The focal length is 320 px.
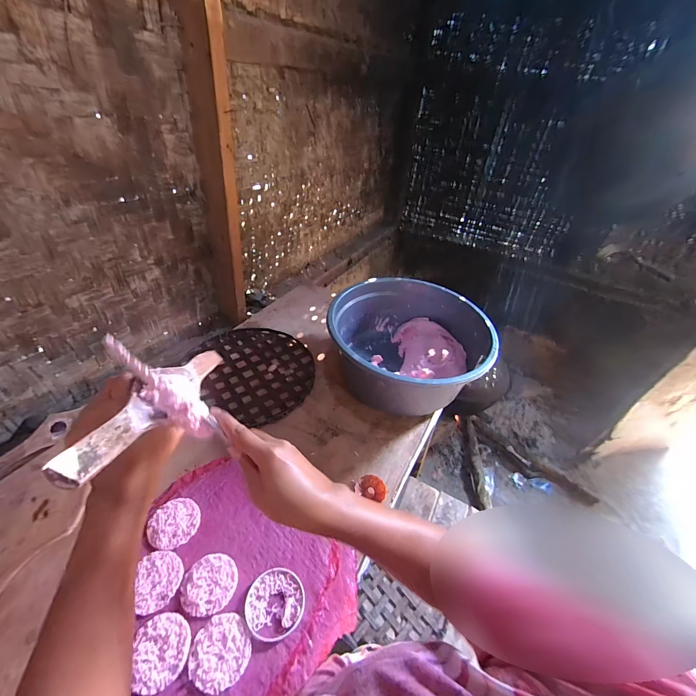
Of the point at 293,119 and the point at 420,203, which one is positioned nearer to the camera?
the point at 293,119

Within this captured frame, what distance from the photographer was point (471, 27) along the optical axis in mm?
1501

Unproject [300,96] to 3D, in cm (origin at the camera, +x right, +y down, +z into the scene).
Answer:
(-15.6, -83.2, 104.3)

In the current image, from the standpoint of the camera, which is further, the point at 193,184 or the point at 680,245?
the point at 680,245

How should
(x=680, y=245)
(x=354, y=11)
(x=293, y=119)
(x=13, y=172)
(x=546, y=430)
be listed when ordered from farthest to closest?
(x=546, y=430) > (x=680, y=245) > (x=354, y=11) > (x=293, y=119) > (x=13, y=172)

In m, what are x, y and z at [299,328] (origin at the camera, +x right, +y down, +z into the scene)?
(-0.156, -0.061, 1.006)

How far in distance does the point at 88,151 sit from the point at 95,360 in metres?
0.495

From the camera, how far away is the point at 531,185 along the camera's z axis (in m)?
1.671

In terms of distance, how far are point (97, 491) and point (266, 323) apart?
29.37 inches

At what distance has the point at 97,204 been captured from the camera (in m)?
0.704

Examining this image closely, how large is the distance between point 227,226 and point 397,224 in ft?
4.653

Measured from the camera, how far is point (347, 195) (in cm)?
155.0

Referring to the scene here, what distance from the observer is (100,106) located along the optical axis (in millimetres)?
624

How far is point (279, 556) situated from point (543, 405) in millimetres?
2079

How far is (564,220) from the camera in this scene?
1.718m

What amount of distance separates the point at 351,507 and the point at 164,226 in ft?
2.861

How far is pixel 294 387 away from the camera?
0.834 metres

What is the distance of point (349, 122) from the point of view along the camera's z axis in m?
1.324

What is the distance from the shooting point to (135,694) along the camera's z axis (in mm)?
407

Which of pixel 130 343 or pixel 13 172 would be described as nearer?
pixel 13 172

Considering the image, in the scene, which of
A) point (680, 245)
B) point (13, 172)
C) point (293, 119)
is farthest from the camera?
point (680, 245)

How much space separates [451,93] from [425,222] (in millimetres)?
644

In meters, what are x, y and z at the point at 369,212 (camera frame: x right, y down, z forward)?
(0.128, -0.807, 1.876)
